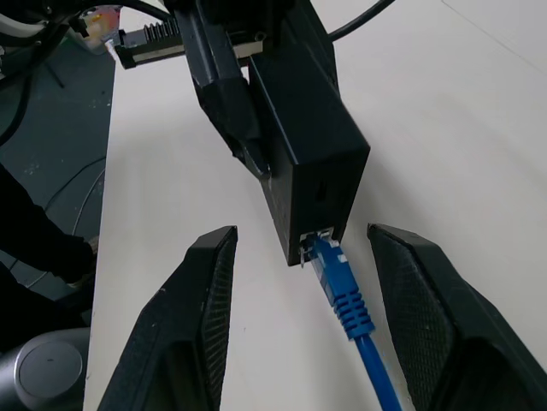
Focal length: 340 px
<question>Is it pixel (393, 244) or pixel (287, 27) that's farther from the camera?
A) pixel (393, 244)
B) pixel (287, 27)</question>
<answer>B)</answer>
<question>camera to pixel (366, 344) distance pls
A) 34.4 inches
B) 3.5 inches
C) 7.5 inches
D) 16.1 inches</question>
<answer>B)</answer>
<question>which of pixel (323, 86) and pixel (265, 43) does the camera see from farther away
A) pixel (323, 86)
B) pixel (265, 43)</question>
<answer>B)</answer>
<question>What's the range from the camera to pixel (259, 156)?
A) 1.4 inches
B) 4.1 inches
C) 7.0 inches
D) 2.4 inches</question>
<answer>B)</answer>
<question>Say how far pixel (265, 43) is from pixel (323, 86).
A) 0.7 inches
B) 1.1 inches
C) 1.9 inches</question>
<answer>C)</answer>
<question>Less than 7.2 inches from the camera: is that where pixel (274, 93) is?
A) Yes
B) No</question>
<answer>A)</answer>
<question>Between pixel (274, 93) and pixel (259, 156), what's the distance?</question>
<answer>0.8 inches</answer>
